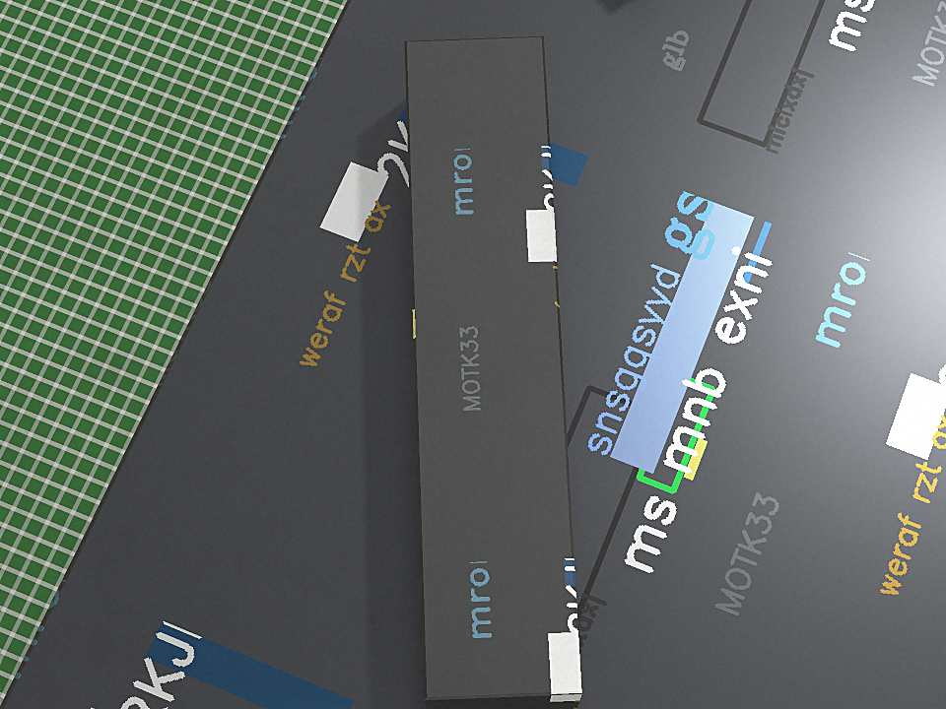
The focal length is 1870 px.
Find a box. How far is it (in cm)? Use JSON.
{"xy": [489, 380], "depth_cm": 57.7}
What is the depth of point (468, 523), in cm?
56.2
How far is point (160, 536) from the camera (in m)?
0.60
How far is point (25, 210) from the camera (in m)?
1.48
